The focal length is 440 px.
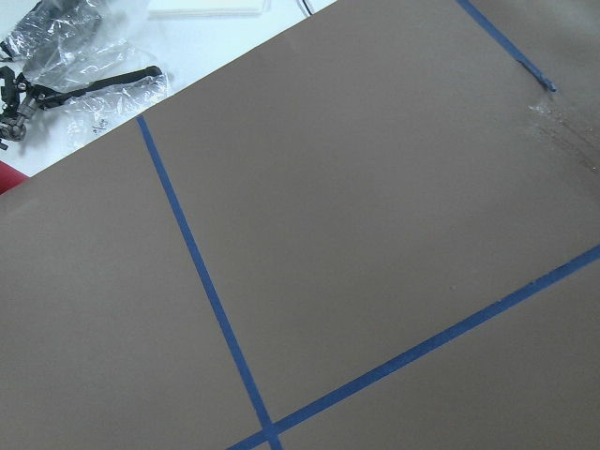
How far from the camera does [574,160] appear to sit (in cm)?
39.5

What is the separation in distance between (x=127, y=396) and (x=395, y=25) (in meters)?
0.418

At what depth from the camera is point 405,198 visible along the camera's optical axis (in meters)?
0.392

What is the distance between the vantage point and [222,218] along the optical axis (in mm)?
393

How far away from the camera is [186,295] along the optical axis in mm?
380

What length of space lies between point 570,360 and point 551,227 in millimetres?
113

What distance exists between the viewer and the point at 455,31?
0.424 metres

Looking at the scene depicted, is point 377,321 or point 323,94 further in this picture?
point 323,94

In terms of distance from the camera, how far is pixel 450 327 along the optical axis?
36.9 centimetres

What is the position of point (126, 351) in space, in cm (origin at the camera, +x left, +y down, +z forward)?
(14.8, 10.5, 37.1)

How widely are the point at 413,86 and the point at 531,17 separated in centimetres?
13.9

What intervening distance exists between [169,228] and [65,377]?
0.498 feet

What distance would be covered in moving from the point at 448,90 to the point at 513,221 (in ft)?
0.446

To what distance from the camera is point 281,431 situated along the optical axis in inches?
14.01

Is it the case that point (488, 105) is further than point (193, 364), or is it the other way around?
point (488, 105)

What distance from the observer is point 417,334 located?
0.369 metres

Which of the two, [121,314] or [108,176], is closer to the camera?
[121,314]

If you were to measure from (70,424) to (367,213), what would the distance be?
30.7 centimetres

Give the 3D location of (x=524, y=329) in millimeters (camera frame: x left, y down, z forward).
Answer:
(-189, 86, 367)

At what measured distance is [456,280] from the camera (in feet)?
1.235

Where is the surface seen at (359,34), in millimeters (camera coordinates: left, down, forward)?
(-58, -189, 426)
